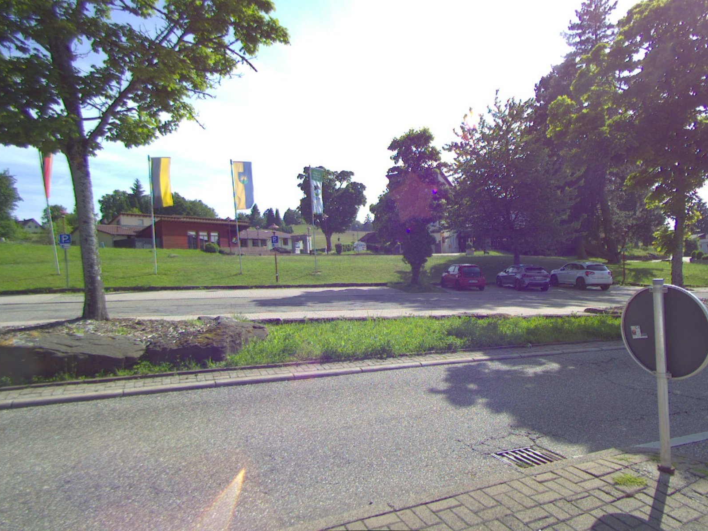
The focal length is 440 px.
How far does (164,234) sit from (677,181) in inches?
2600

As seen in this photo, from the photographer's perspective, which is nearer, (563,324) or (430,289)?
(563,324)

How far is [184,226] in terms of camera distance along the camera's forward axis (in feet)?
228

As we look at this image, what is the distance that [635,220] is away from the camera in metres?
35.0

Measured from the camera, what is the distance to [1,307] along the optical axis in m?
15.2

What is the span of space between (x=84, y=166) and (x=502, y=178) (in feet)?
81.4

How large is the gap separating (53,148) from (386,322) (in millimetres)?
6749

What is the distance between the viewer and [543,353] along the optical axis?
24.9ft

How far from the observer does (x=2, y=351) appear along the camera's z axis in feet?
17.3

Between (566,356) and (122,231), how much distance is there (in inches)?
2763

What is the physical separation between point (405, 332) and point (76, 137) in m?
6.16

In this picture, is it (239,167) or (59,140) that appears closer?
(59,140)

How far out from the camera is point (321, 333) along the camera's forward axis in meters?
8.07

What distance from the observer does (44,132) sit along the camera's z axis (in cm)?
634

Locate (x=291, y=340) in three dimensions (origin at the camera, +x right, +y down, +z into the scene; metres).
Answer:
(-0.98, 1.14, 6.96)

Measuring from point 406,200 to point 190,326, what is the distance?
2040 cm

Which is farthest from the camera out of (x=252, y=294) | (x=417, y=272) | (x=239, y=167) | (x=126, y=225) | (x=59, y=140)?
(x=126, y=225)

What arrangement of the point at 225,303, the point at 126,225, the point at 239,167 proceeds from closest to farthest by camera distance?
the point at 225,303 → the point at 239,167 → the point at 126,225

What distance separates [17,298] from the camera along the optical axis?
18.7m

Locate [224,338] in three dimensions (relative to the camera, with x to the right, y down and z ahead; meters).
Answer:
(-1.87, 1.02, 6.45)

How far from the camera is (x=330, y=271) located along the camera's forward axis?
98.7 feet

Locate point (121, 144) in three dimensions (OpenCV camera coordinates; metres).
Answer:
(-4.02, -2.02, 7.82)

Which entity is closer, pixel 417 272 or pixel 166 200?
pixel 166 200
